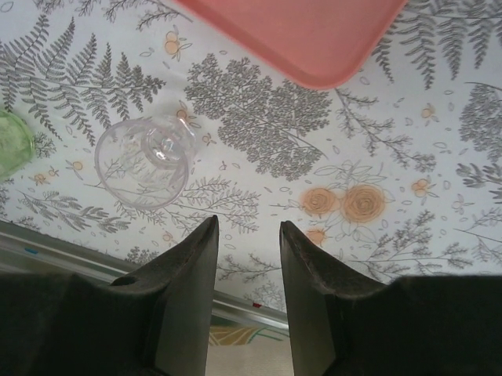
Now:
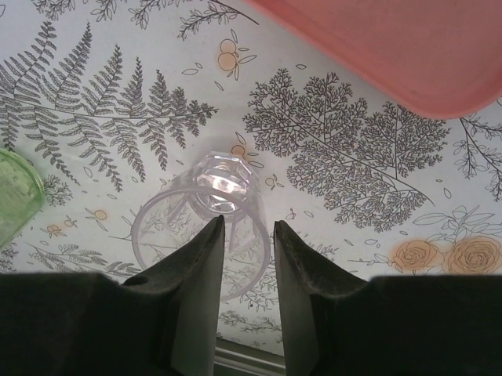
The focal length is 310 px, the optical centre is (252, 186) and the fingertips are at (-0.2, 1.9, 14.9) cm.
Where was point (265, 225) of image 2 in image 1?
[203, 174]
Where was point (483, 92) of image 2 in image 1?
[346, 72]
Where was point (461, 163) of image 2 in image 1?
[343, 126]
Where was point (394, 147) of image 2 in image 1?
[293, 113]
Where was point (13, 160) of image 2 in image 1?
[11, 117]
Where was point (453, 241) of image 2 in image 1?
[346, 189]
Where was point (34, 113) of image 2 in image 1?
[29, 82]
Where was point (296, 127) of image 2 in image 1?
[223, 96]
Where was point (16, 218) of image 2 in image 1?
[9, 167]
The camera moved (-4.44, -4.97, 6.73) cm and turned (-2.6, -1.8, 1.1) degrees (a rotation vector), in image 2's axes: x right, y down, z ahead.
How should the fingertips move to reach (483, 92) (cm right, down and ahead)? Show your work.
Match in image 1: (346, 72)
Lens distortion: small
Without the rotation = (346, 72) rotated by (2.6, 1.8, -1.1) degrees = (356, 53)
Parallax in x = 356 − 483 = -127 px
Pixels from centre = 356 − 252 = 104 px
Depth = (focal length × move right − pixels from centre × move ahead) / parallax = (310 × (-4.44) − 104 × 6.73) / (-127) = (-1376.4 − 699.92) / (-127) = -2076.32 / (-127) = 16.3 cm
Right of the camera ≈ 12.3 cm
Down from the camera ≈ -5.1 cm
From the fingertips = (right, down, depth) − fingertips = (12.3, -5.1, 16.3) − (-0.2, 1.9, 14.9) = (12.5, -7.0, 1.4) cm
Between the fingers? no
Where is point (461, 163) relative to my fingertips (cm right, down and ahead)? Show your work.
Match in image 1: (343, 126)
Lens distortion: small
Without the rotation = (343, 126) rotated by (2.6, 1.8, -1.1) degrees = (353, 109)
Parallax in x = 353 − 461 = -108 px
Pixels from centre = 353 − 252 = 101 px
Depth = (focal length × move right − pixels from centre × move ahead) / parallax = (310 × (-4.44) − 101 × 6.73) / (-108) = (-1376.4 − 679.73) / (-108) = -2056.13 / (-108) = 19.0 cm
Right of the camera ≈ 13.0 cm
Down from the camera ≈ -1.5 cm
From the fingertips = (right, down, depth) − fingertips = (13.0, -1.5, 19.0) − (-0.2, 1.9, 14.9) = (13.2, -3.4, 4.1) cm
Between the fingers? no
